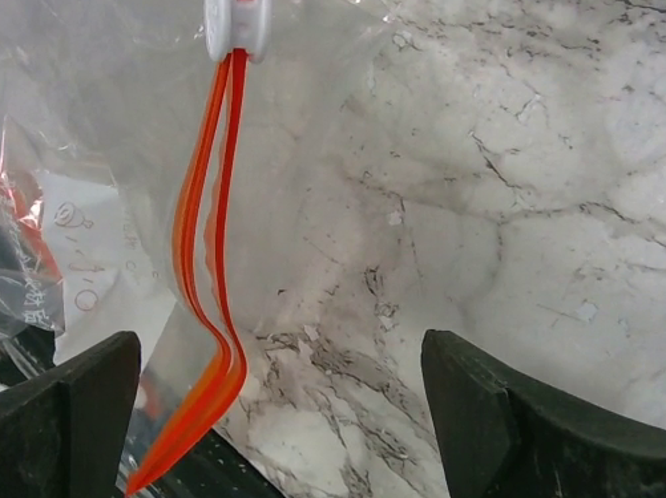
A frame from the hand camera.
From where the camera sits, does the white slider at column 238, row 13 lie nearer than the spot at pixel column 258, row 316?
yes
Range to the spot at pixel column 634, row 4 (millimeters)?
187 mm
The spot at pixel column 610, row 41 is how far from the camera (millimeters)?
190 mm
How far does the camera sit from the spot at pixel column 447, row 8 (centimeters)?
21.1 cm
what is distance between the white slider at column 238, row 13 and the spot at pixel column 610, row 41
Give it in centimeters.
15.6 cm
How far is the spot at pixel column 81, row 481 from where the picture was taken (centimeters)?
10.1 cm
